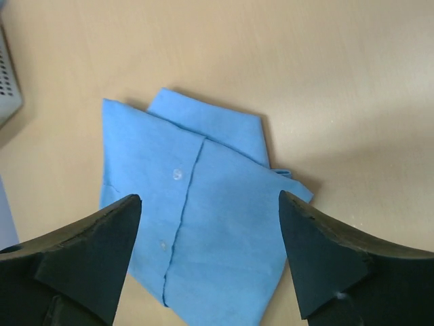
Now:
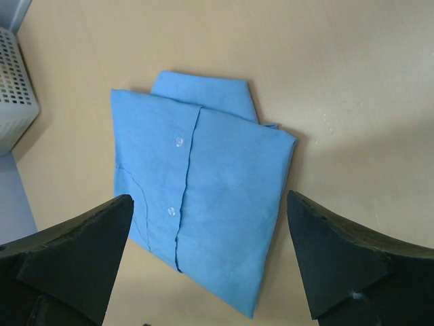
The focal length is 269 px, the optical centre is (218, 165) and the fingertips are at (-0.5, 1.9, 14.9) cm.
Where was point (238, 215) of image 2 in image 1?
[237, 265]
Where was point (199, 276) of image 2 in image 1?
[188, 317]
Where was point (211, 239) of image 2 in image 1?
[204, 282]
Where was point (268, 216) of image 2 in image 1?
[271, 273]
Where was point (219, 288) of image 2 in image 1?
out of view
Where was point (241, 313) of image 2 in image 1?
out of view
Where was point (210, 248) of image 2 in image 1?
[202, 291]
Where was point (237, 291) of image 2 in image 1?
out of view
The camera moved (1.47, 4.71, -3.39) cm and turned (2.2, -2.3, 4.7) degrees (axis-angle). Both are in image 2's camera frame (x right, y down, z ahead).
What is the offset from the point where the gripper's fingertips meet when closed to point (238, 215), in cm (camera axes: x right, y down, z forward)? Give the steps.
In image 1: (237, 265)
Lens distortion: small
Corrected for the turn = (237, 265) rotated by (-2.2, 2.3, -4.7) degrees = (257, 275)
Parallax in y = 275 - 215 = 60 px
Pixels from centre = 275 - 165 = 110 px
Depth = (focal length * move down - pixels from centre * move ahead) / parallax = (269 * 4.71 - 110 * (-3.39)) / 60 = (1266.99 - (-372.9)) / 60 = 1639.89 / 60 = 27.3 cm
Right of the camera = (x - centre x) * depth / focal length = (238 - 218) * 27.3 / 269 = 2.0 cm
Down from the camera = (y - centre y) * depth / focal length = (215 - 165) * 27.3 / 269 = 5.1 cm
Offset = (right, down, depth) - fingertips = (2.0, 5.1, 27.3) - (-0.5, 1.9, 14.9) = (2.5, 3.2, 12.4) cm
Between the fingers? no
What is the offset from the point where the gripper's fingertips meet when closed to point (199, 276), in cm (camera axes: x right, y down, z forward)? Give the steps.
In image 1: (188, 317)
Lens distortion: small
Corrected for the turn = (188, 317) rotated by (-2.2, 2.3, -4.7) degrees = (212, 332)
Parallax in y = 332 - 276 = 56 px
Pixels from centre = 332 - 165 = 167 px
Depth = (focal length * move down - pixels from centre * move ahead) / parallax = (269 * 4.71 - 167 * (-3.39)) / 56 = (1266.99 - (-566.13)) / 56 = 1833.12 / 56 = 32.7 cm
Right of the camera = (x - centre x) * depth / focal length = (199 - 218) * 32.7 / 269 = -2.3 cm
Down from the camera = (y - centre y) * depth / focal length = (276 - 165) * 32.7 / 269 = 13.5 cm
Offset = (right, down, depth) - fingertips = (-2.3, 13.5, 32.7) - (-0.5, 1.9, 14.9) = (-1.8, 11.6, 17.8) cm
Between the fingers? no
